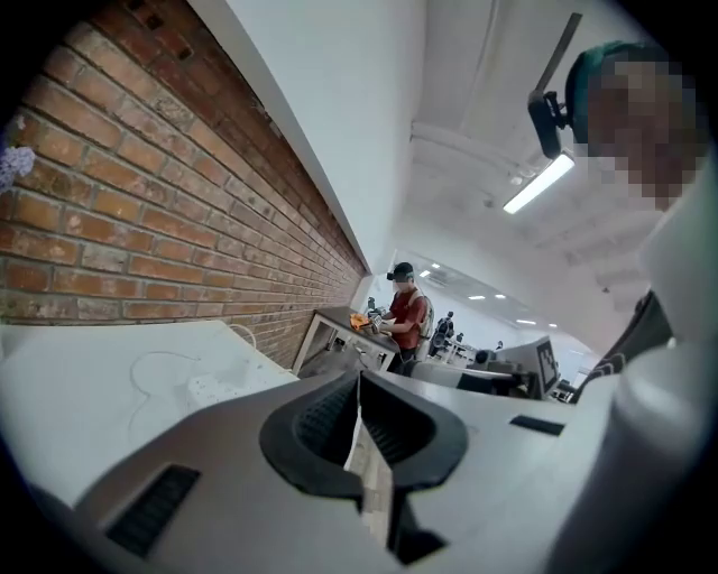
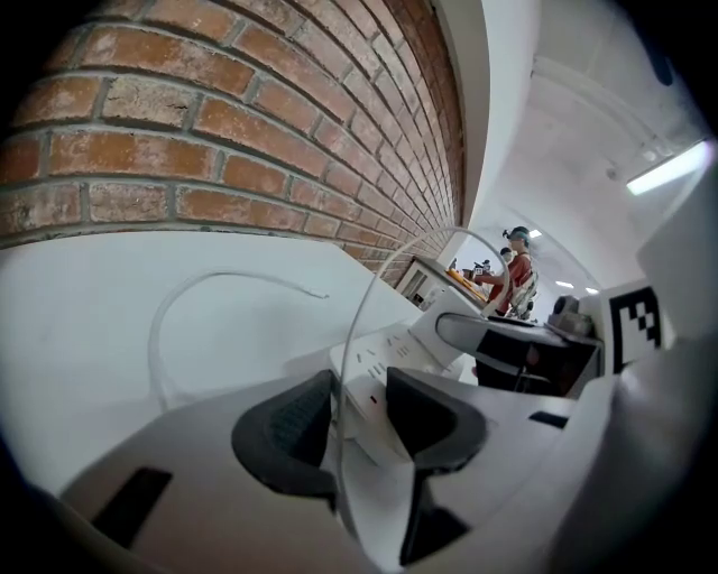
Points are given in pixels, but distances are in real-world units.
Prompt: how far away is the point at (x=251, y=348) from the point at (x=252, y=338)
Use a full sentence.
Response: The segment joining the point at (x=252, y=338) and the point at (x=251, y=348) has a length of 1.1 cm.

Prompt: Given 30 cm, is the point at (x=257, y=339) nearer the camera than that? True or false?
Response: true

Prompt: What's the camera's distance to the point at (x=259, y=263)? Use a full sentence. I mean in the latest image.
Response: From the look of it, the point at (x=259, y=263) is 22.0 cm from the camera.

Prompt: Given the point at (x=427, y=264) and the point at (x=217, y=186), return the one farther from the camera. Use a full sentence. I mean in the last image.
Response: Of the pair the point at (x=427, y=264) and the point at (x=217, y=186), the one farther out is the point at (x=427, y=264).

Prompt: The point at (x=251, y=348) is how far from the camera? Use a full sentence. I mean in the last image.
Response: From where the picture was taken, the point at (x=251, y=348) is about 12.5 cm away.

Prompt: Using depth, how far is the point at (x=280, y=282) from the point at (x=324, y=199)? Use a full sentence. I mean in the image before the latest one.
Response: The point at (x=324, y=199) lies at a distance from the point at (x=280, y=282) of about 50.2 cm.

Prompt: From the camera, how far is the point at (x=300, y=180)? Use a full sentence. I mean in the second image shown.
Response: Seen from the camera, the point at (x=300, y=180) lies at a depth of 27.9 cm.

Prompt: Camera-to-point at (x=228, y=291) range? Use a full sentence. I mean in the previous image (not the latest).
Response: The camera is separated from the point at (x=228, y=291) by 55.8 cm.

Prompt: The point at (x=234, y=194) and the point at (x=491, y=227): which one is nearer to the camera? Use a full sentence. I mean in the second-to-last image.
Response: Of the point at (x=491, y=227) and the point at (x=234, y=194), the one nearer the lens is the point at (x=234, y=194).

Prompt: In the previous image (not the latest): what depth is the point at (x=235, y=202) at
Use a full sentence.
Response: The camera sees the point at (x=235, y=202) at a depth of 44.1 cm.

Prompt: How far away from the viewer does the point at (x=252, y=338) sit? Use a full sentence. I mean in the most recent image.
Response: The z-distance from the camera to the point at (x=252, y=338) is 13.3 cm.

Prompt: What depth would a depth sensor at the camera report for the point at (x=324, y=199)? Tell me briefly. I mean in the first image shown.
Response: The point at (x=324, y=199) is at a depth of 82.7 cm.

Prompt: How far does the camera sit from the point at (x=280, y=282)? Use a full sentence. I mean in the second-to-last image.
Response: The distance between the lens and the point at (x=280, y=282) is 85.4 cm.

